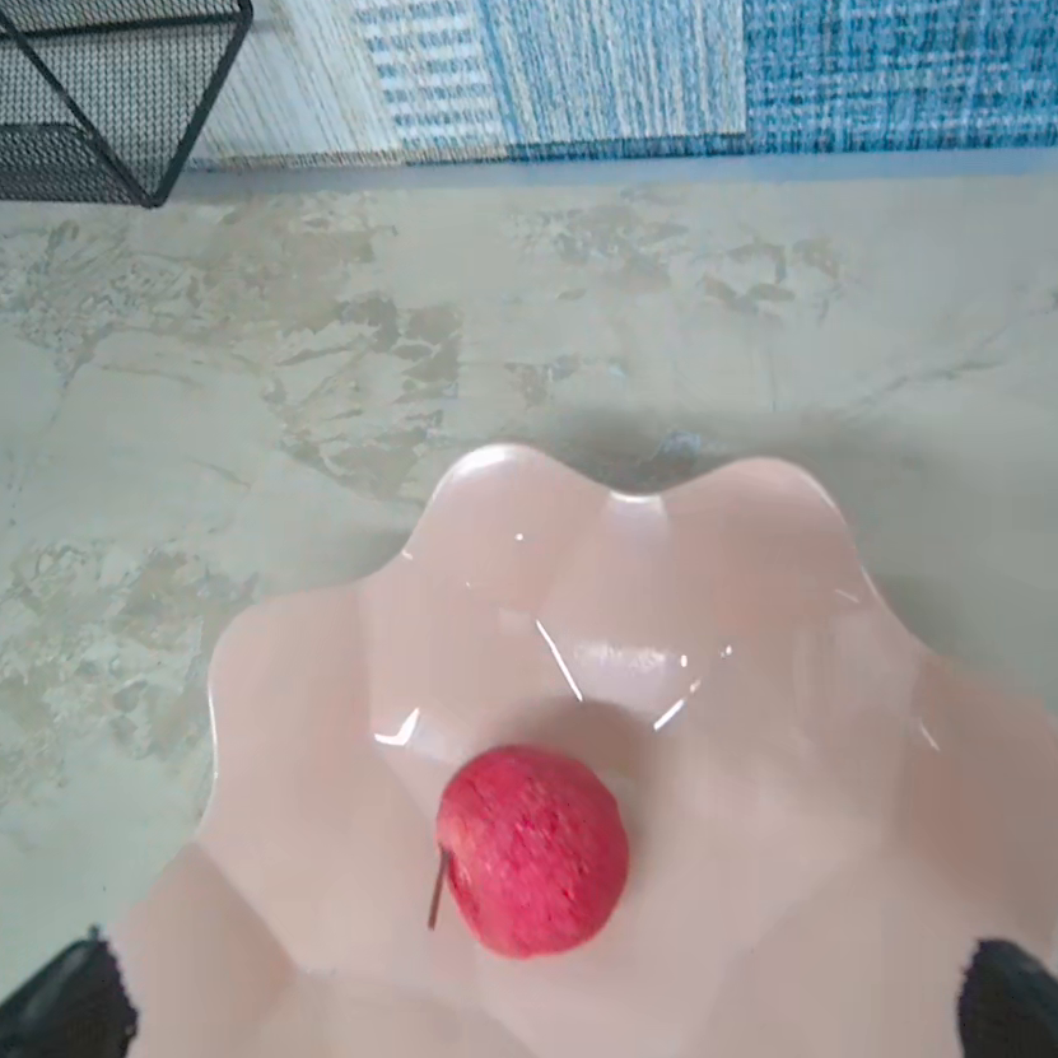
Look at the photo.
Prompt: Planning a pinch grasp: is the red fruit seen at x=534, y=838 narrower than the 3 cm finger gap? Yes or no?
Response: No

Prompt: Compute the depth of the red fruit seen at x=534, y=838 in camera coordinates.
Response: 22.9 cm

